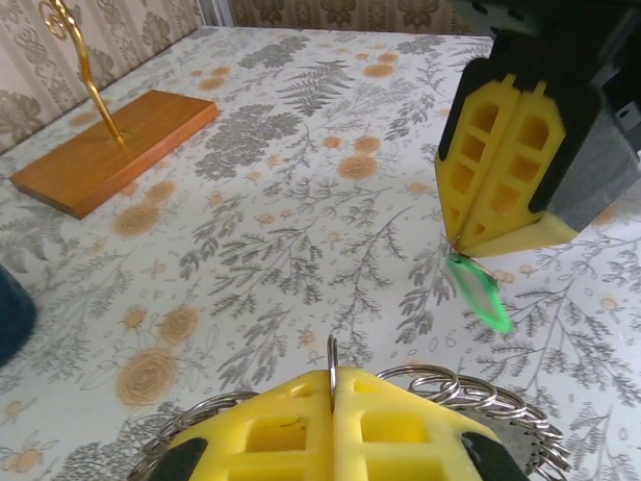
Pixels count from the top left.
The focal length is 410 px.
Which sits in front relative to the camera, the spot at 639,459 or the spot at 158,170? the spot at 639,459
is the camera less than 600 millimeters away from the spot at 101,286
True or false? true
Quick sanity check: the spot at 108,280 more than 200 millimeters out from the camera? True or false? true
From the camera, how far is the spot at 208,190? 409 millimeters
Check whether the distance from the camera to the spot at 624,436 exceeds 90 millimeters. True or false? true
